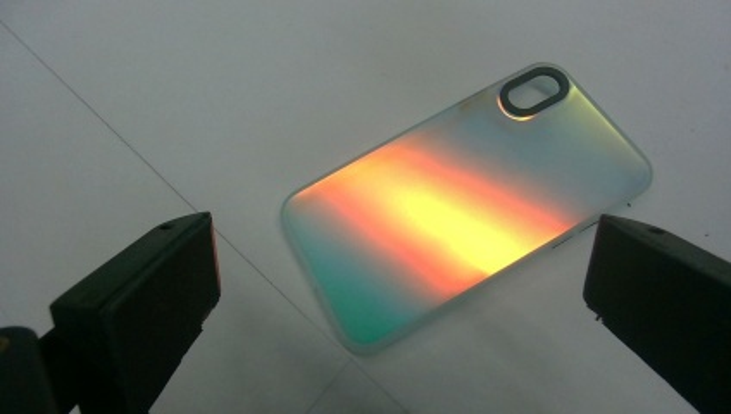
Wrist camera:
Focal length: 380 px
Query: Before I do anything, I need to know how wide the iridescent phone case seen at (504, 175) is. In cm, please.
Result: around 7.6 cm
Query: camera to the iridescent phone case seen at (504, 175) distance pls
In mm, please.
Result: around 169 mm
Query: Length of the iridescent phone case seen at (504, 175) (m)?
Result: around 0.155 m
